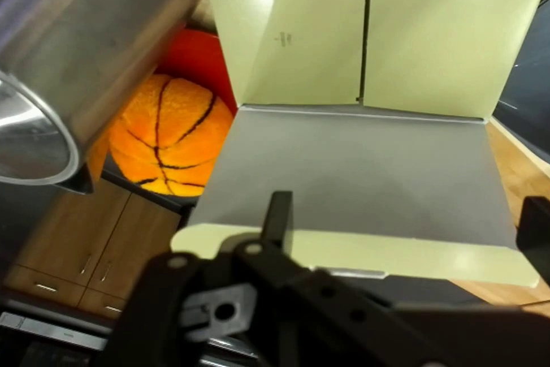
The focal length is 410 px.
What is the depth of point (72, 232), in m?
2.08
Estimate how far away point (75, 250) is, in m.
2.05
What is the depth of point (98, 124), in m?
0.23
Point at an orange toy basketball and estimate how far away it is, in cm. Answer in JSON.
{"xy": [168, 131], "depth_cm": 40.5}
